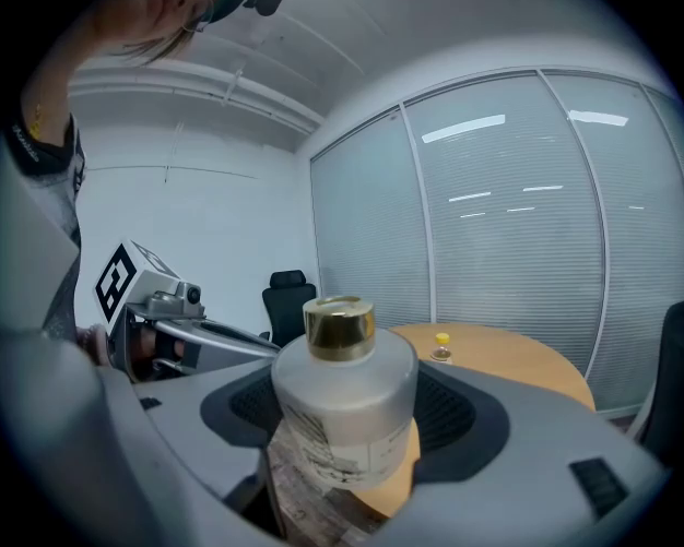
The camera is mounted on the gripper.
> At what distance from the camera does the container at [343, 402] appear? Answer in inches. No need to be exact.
2
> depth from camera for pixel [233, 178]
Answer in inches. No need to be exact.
52
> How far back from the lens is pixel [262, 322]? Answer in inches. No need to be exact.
58
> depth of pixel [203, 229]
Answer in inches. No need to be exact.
45
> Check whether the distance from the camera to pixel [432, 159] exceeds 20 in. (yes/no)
yes
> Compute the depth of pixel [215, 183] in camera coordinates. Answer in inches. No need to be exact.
47
